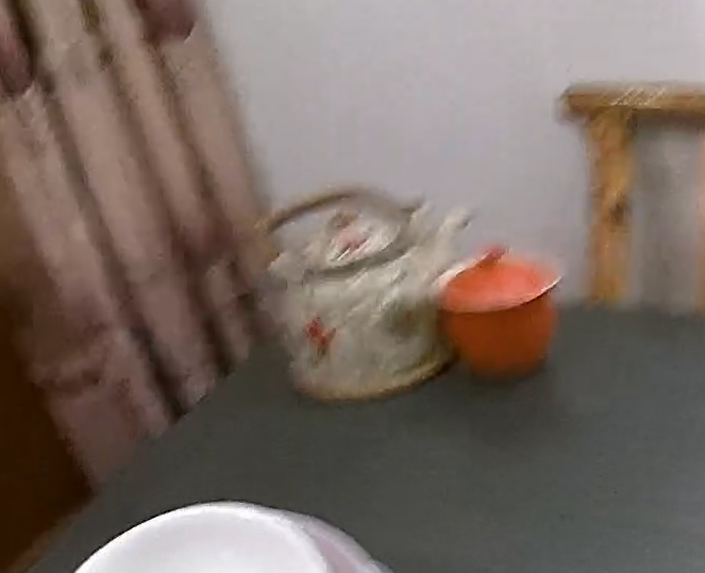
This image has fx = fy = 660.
Range to point [231, 469]?
Options: 868 mm | 433 mm

433 mm

Out of point [184, 529] and point [248, 385], which is closer in?
Options: point [248, 385] | point [184, 529]

point [184, 529]

Can you tell me which is farther away, point [424, 540] or point [32, 408]?
Options: point [424, 540] | point [32, 408]

point [32, 408]

